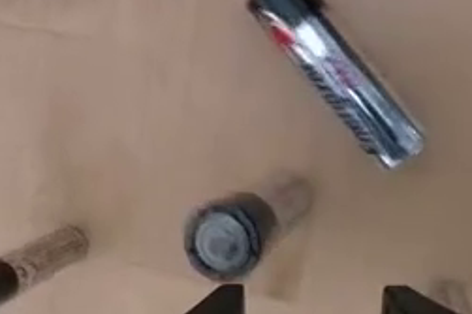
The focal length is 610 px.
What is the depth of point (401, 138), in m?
0.131
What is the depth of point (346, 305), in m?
0.152
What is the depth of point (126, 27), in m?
0.149
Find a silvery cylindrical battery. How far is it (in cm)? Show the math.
Pixel: (288, 6)
Edge pixels: (314, 87), (358, 52)
Span in the image = √((358 - 314)² + (87 - 52)²) = 56 px
Actual span ≈ 1.2 cm
Distance from the camera = focal length × actual span / span in the image = 610 × 1.2 / 56 = 13.1 cm
